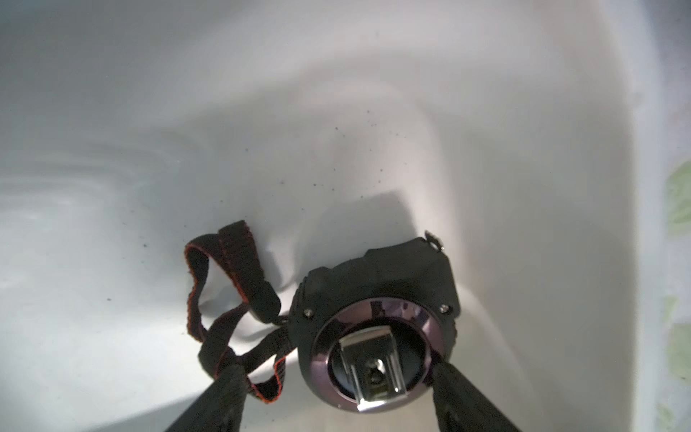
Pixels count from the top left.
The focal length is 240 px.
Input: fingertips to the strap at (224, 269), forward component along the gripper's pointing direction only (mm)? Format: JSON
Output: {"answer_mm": 20}
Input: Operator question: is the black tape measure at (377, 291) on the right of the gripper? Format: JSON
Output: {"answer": true}
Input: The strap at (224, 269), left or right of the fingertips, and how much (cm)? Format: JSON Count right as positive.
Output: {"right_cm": -5}
